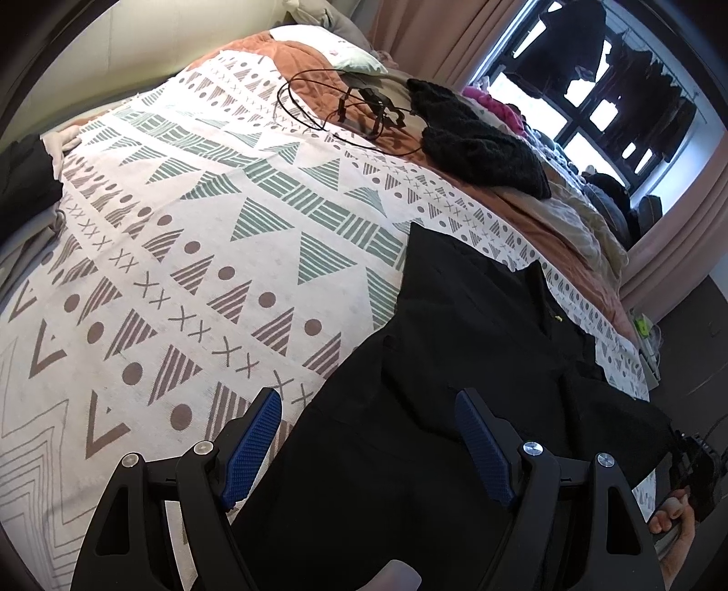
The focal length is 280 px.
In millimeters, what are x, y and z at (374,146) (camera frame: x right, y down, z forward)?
(19, -362, 517)

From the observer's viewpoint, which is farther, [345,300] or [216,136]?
[216,136]

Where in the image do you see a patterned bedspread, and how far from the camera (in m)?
[191, 254], 0.206 m

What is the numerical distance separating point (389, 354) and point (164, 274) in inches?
7.64

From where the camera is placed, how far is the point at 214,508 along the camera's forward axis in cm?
4.8

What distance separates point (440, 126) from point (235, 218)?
70.2cm

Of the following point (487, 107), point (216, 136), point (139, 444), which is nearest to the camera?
point (139, 444)

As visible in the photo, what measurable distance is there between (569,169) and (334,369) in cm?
197.8

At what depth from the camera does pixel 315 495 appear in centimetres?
13.7

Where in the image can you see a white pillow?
(328, 47)

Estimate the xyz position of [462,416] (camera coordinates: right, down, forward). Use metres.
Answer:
(0.039, 0.040, 0.102)

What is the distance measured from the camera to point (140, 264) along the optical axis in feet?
0.56

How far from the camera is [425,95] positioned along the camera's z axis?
26.47 inches

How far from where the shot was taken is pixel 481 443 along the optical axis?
0.270ft

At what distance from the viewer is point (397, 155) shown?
1.755 ft

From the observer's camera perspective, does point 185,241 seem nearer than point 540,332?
Yes

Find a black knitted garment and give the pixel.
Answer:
(478, 145)

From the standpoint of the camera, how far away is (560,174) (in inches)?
41.13

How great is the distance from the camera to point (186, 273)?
0.20 m

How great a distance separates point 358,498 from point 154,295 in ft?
0.67

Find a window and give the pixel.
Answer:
[605,105]
